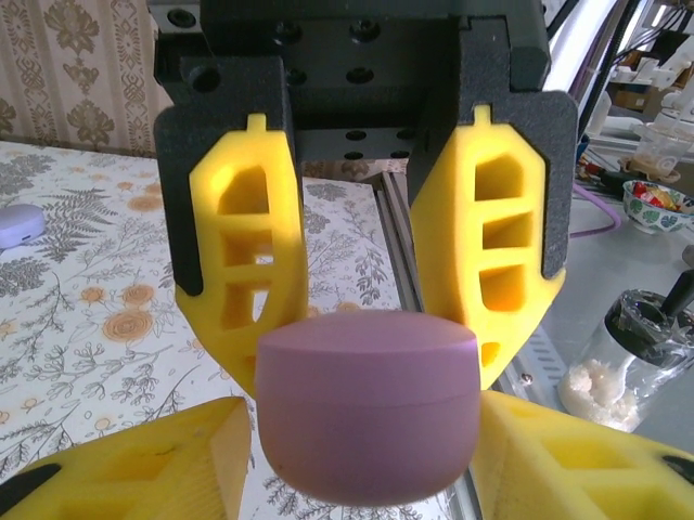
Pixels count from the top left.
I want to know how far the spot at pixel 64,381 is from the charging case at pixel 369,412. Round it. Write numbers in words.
thirty-four centimetres
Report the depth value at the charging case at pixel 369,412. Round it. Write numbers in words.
six centimetres
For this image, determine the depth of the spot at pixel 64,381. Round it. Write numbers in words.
thirty-one centimetres
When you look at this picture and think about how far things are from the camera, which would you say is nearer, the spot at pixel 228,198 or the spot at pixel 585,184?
the spot at pixel 228,198
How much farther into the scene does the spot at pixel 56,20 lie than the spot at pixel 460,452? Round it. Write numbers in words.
fifty-one centimetres
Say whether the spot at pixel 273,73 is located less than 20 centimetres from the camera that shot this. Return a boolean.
true
